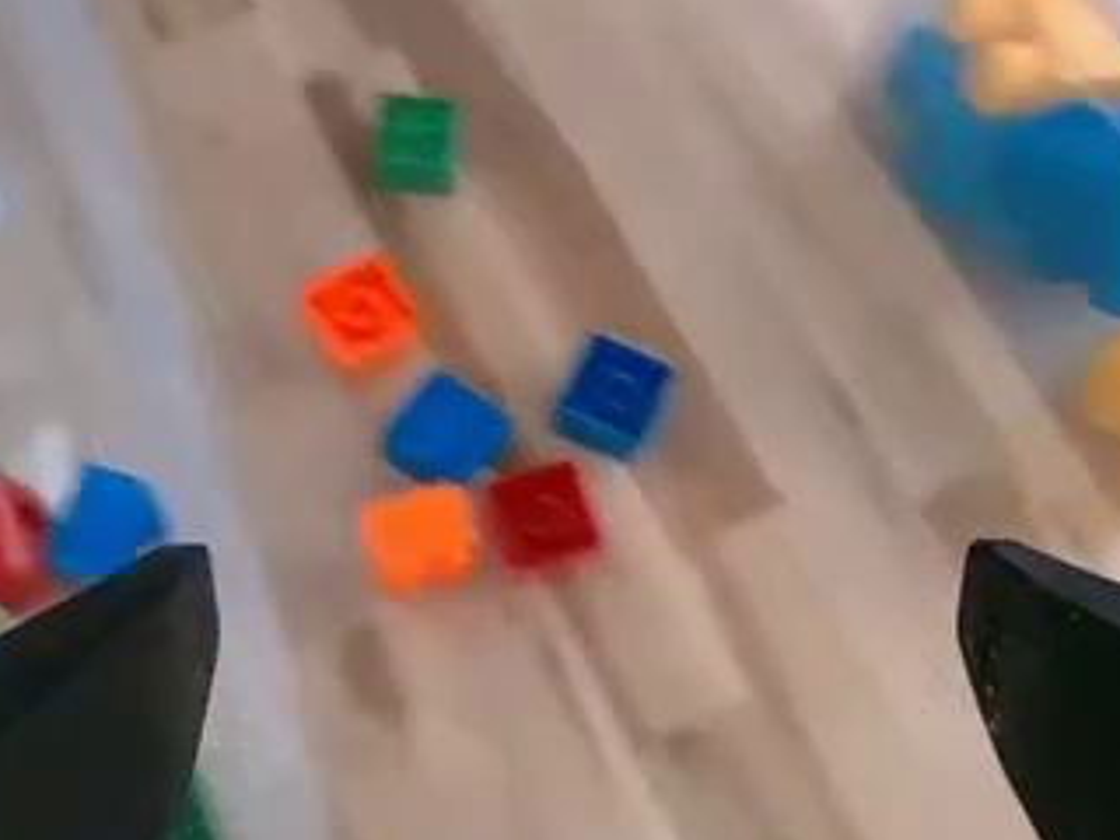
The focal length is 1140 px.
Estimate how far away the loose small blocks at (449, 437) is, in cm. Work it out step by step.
Physical size ≈ 3.8 cm
Endpoints: (399, 404), (495, 468)
Size in the image = √((495 − 399)² + (468 − 404)²) = 115 px
Depth = focal length × physical size / size in the image = 1140 × 3.8 / 115 = 37.7 cm
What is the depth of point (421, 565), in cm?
35.1
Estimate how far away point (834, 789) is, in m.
0.359
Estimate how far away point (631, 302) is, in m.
0.421
